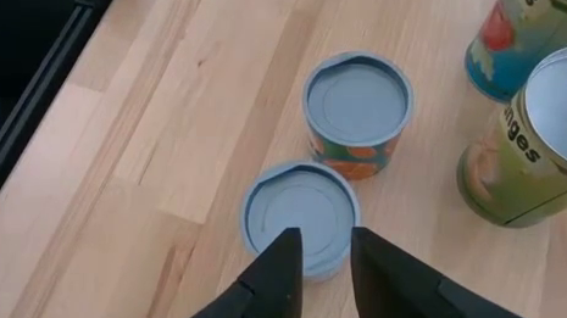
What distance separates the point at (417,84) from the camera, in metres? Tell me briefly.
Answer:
From the lens, the point at (417,84) is about 0.301 m away.
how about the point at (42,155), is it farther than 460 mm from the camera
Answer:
no
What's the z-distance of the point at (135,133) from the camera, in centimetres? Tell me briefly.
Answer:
The range from the camera to the point at (135,133) is 35.9 cm.
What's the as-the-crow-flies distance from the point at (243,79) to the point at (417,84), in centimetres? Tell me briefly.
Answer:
The Euclidean distance from the point at (243,79) to the point at (417,84) measures 15.5 cm.
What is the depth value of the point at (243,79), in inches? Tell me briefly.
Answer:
Measured from the camera, the point at (243,79) is 14.6 in away.
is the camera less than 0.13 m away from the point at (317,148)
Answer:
no
